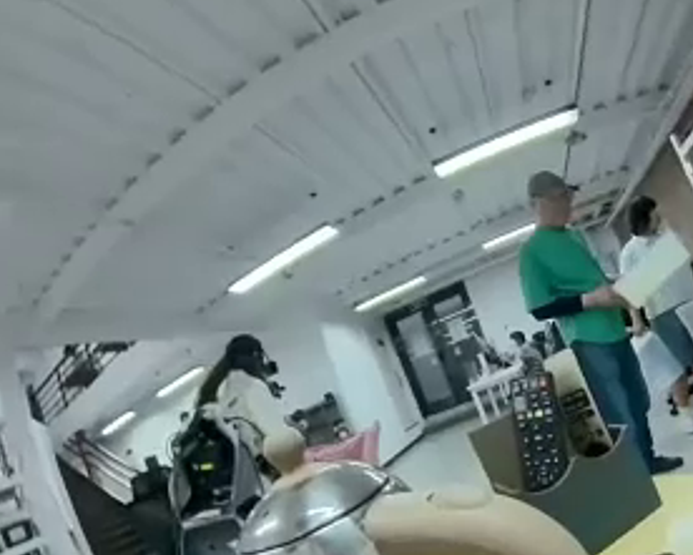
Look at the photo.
Q1. Of pixel <430, 109> and pixel <234, 290>, which one is farther from the camera?
A1. Pixel <234, 290>.

Q2. pixel <646, 480> vs pixel <674, 347>, which is further away
A2. Pixel <674, 347>.

Q3. Let me know the depth of pixel <400, 146>.
A3. 3.37 meters.

Q4. Work out how far pixel <468, 159> is from the camera's viewpoint.
A4. 3.00 meters.

Q5. I'd like the distance from the camera to pixel <475, 257>.
A5. 5.12 meters.

Q6. What's the distance between pixel <674, 347> and pixel <475, 257>?
A6. 3.53 meters.

